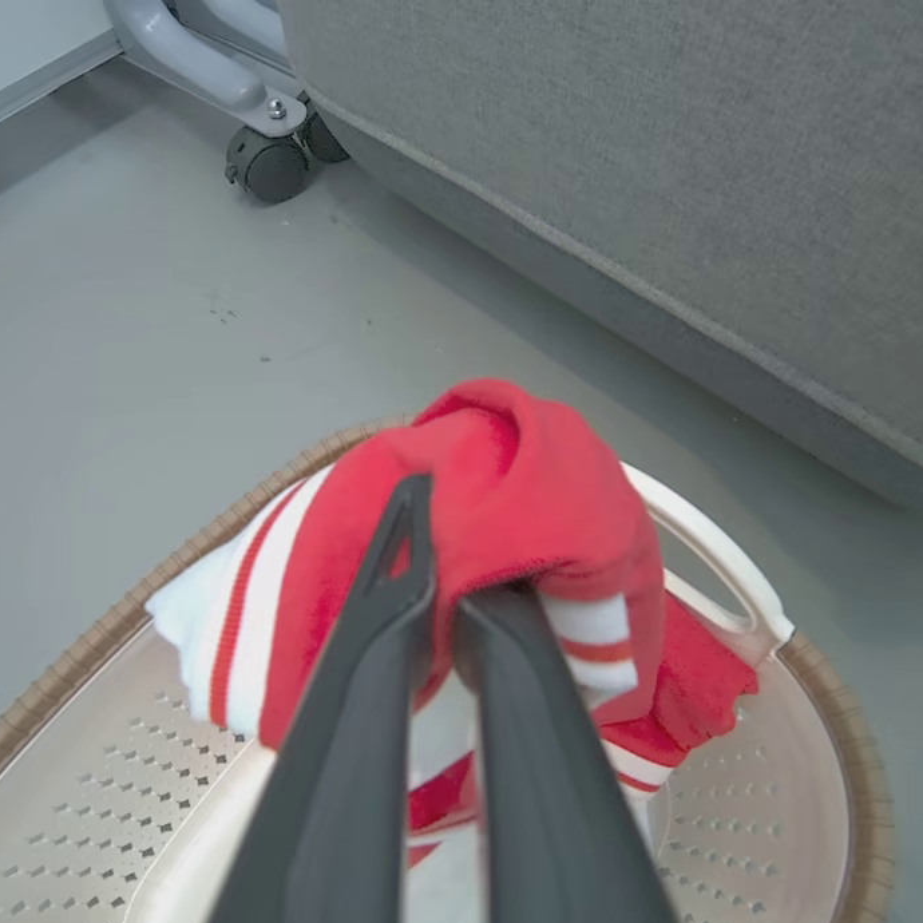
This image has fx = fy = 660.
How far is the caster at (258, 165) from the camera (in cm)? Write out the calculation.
Actual size ≈ 6.2 cm
Edge pixels: (226, 157), (305, 177)
Apparent size = √((305 - 226)² + (177 - 157)²) = 81 px
Depth = focal length · actual size / apparent size = 660 · 6.2 / 81 = 50.5 cm
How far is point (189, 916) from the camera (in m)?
0.288
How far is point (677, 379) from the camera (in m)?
0.435
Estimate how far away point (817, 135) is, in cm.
22.6
